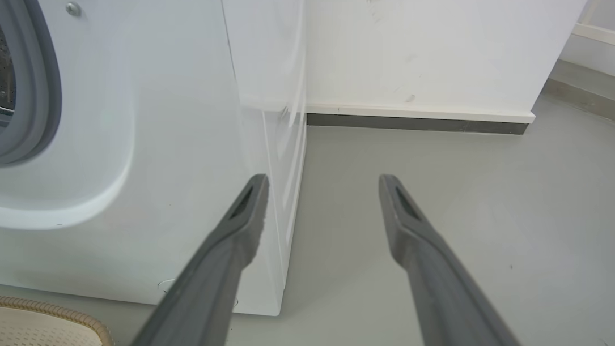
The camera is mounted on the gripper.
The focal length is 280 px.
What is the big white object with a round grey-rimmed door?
It looks like a front-loading washing machine or dryer.
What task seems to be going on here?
It isn't clear, but you may be about to do laundry, as your open gripper is empty near a washing machine.
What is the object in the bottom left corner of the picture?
A beige woven basket
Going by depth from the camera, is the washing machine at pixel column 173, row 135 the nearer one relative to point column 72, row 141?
Yes
